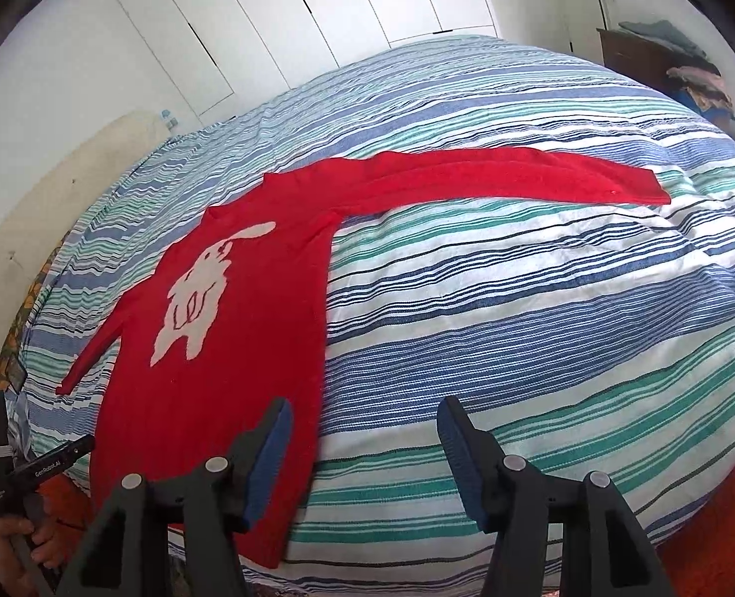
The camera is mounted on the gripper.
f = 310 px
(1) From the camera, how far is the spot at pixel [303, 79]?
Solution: The distance between the camera and the spot at pixel [303, 79] comes out to 170.5 centimeters.
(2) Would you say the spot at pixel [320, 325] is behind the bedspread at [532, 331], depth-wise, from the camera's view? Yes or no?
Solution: Yes
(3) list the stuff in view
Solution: A bed with a striped cover, a red long-sleeved top, gripper fingers, part of a hand, white cupboard doors, and a dark piece of furniture with folded fabrics.
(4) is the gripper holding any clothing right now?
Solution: No, the jaws are open and empty.
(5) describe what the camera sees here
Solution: A red long-sleeved top with a pale design on its front is spread out on a striped bed, with two dark gripper fingers in the foreground.
